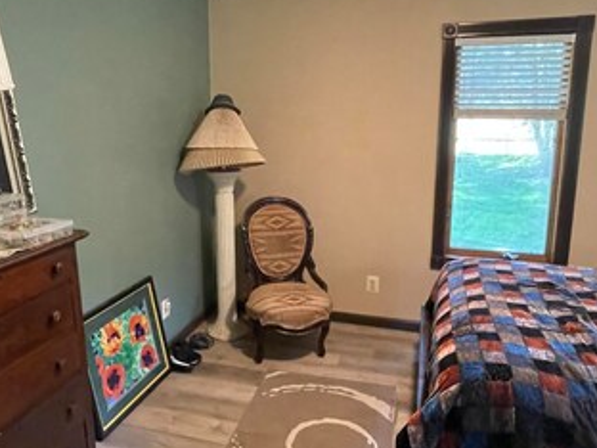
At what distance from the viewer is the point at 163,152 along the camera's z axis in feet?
9.78

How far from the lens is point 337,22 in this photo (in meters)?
3.22

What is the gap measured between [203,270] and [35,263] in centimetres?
217

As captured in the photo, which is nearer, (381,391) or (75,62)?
(75,62)

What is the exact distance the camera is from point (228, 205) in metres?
3.30

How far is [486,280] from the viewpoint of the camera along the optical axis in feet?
8.19

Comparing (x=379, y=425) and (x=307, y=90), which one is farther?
(x=307, y=90)

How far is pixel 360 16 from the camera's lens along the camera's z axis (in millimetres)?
3175

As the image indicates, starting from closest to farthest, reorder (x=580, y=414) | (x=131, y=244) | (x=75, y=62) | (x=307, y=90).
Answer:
(x=580, y=414) < (x=75, y=62) < (x=131, y=244) < (x=307, y=90)

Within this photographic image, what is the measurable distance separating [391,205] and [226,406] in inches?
65.1

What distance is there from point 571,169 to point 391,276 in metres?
1.26

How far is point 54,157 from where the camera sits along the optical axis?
2085 mm

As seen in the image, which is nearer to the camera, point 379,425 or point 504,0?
point 379,425

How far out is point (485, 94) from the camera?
3.12 metres

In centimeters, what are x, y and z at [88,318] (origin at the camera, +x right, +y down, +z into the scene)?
(-101, 45, 232)

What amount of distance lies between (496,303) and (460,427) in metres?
0.74

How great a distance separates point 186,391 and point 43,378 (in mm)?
1266

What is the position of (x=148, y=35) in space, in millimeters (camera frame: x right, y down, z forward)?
(-844, -1048, 2708)

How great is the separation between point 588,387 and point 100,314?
2.03 meters

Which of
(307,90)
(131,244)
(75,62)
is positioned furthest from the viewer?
(307,90)

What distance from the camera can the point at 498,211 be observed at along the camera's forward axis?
325 cm

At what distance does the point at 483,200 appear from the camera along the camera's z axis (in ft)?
10.7

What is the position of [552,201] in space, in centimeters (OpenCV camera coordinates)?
(153, -14, 315)
